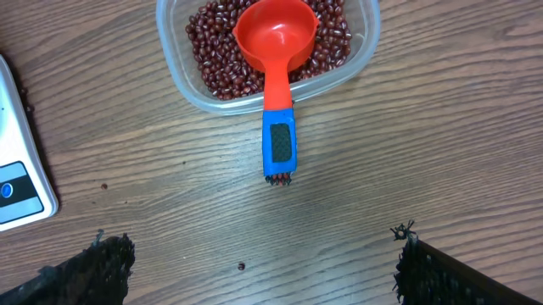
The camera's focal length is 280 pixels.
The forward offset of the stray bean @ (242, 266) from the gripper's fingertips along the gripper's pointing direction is 14 centimeters.
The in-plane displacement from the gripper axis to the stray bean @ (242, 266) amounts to 3 centimeters left and 16 centimeters down.
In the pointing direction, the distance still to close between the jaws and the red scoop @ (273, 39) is 19 centimeters.
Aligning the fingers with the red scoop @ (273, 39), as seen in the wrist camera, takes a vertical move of 6 centimeters up.
